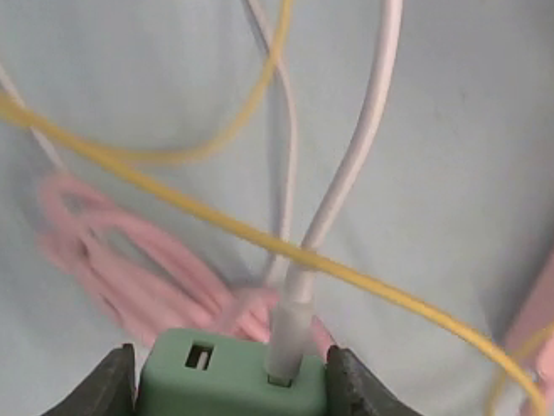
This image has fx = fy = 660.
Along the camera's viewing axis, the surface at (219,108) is 258 millimeters out.
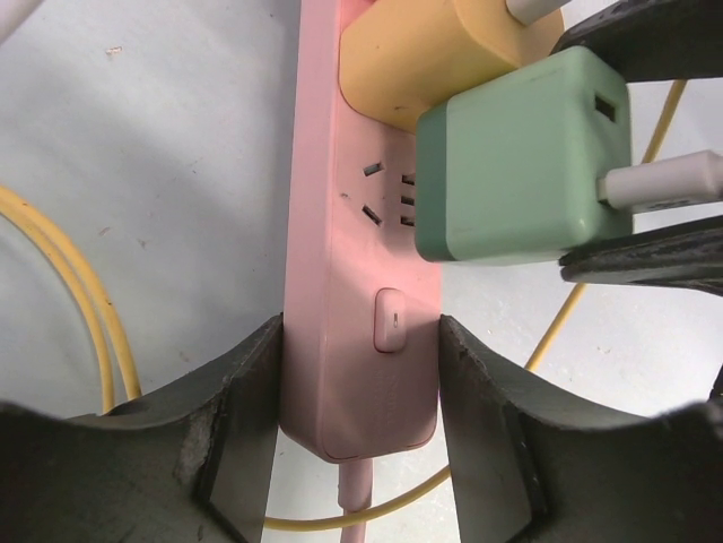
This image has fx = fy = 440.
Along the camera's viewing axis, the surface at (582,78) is 84 millimeters out.
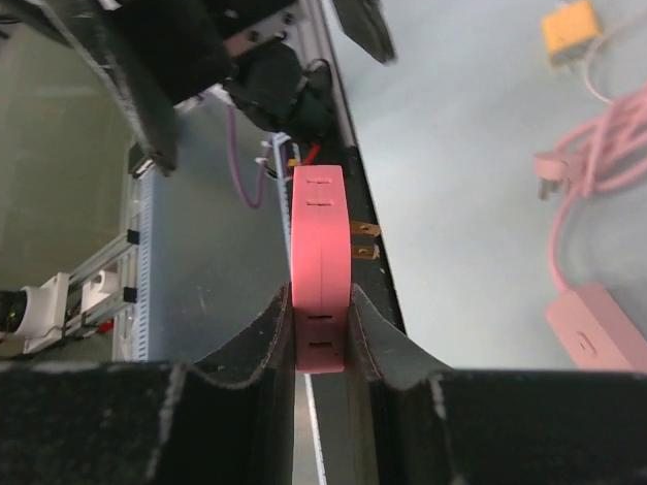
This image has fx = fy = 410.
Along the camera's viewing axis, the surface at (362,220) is 477 millimeters out.
